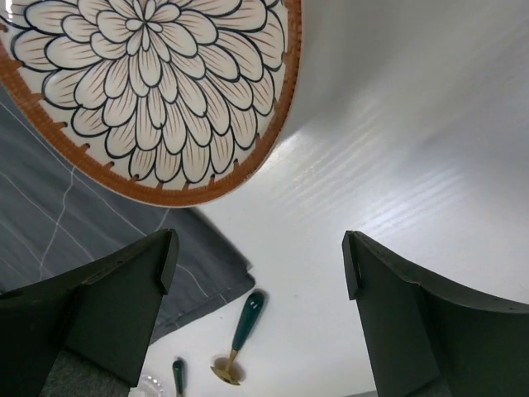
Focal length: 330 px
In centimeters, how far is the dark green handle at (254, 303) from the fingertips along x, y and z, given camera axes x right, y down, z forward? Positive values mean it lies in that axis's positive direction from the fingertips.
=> (-0.9, 7.2, 12.4)
